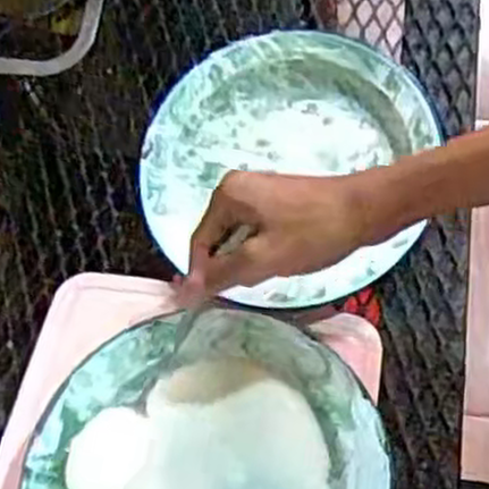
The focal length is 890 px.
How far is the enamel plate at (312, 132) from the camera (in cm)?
64.5
